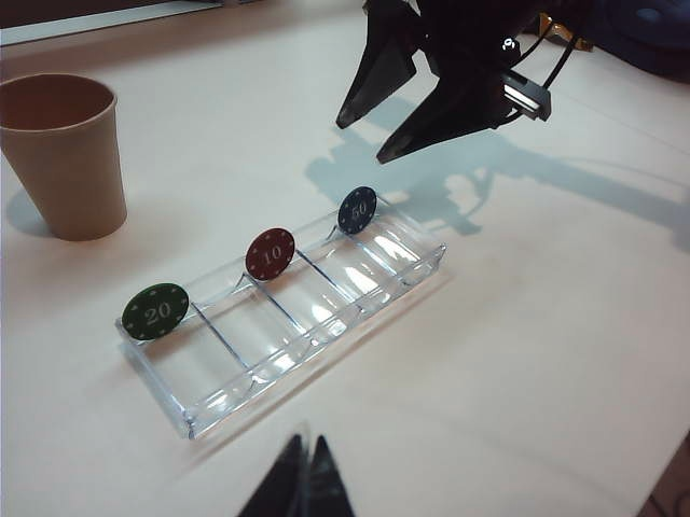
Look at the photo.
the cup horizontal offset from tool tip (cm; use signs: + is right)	-16.0
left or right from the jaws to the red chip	left
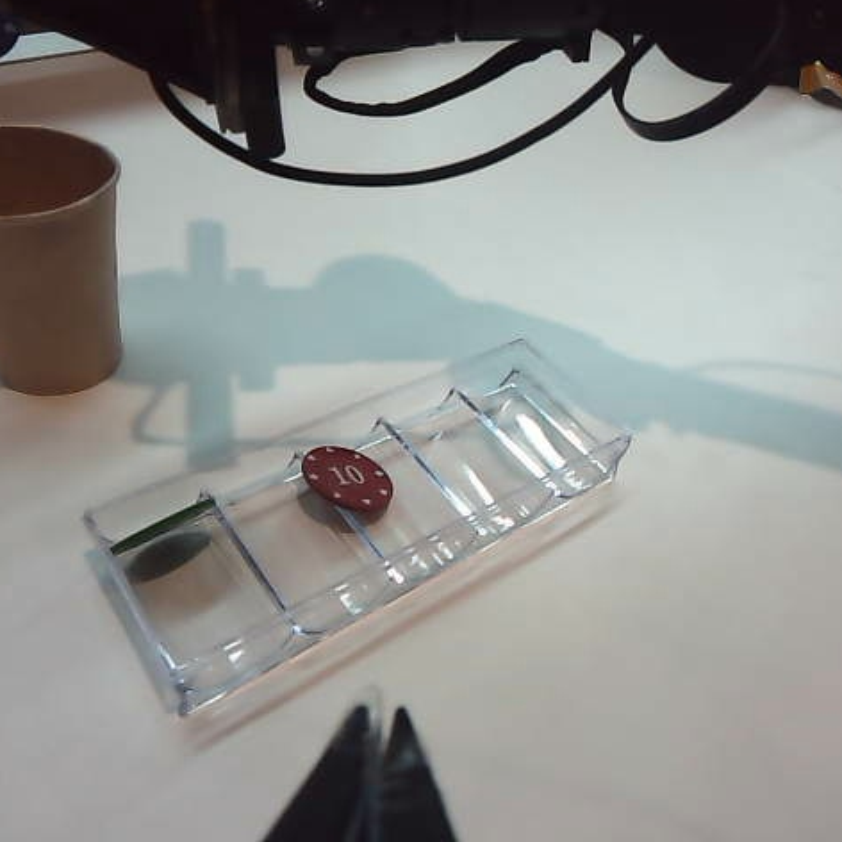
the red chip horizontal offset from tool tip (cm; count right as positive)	-3.7
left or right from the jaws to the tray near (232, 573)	left
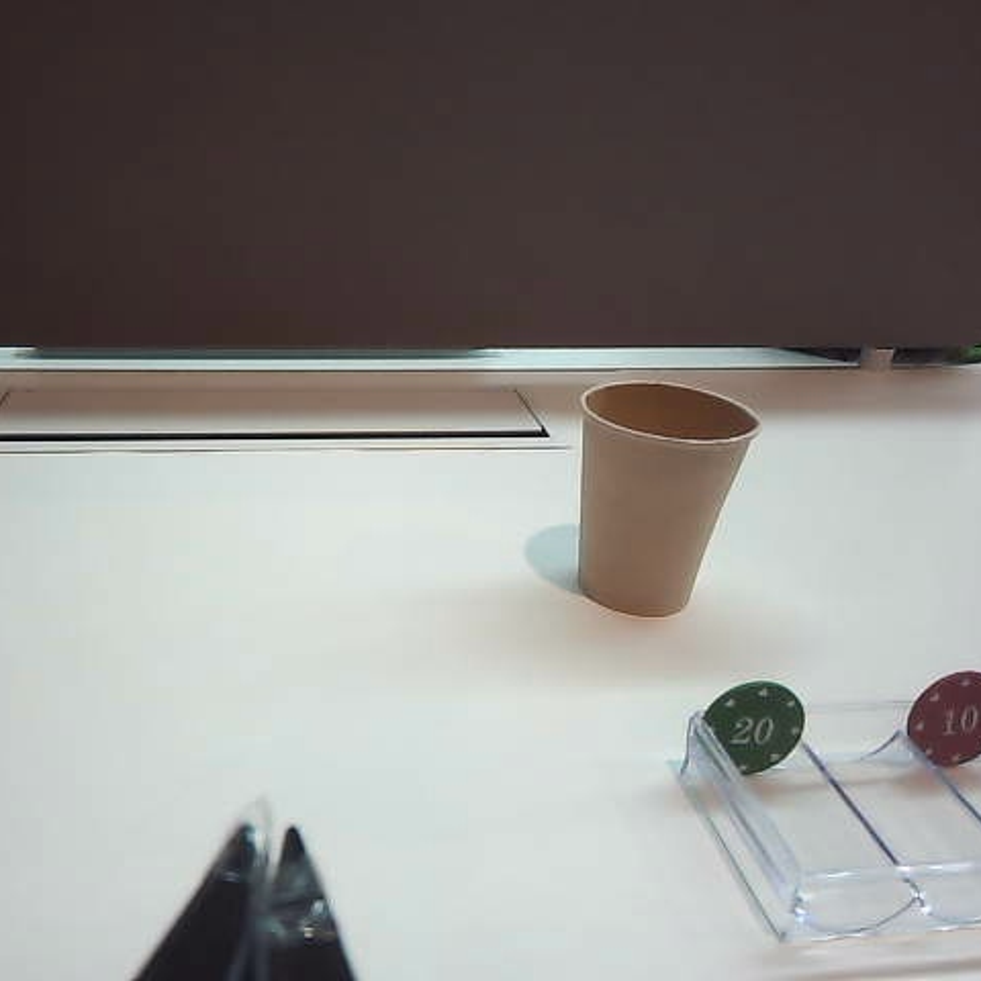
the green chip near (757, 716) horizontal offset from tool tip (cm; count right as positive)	14.6
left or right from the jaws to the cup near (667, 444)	right
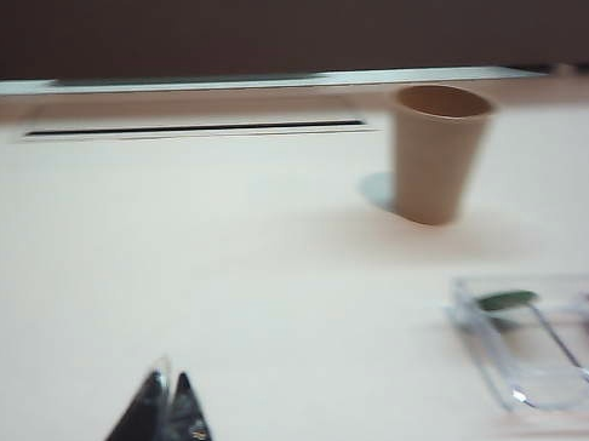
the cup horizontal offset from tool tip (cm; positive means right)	15.5
